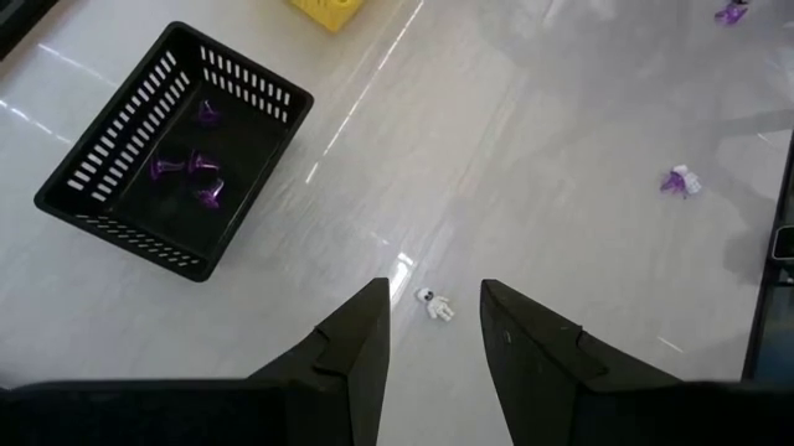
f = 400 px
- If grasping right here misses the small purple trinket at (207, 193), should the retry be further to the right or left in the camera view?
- Left
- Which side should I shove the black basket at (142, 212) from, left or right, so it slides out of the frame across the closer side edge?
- Right
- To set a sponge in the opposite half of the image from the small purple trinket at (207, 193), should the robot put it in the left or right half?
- Right
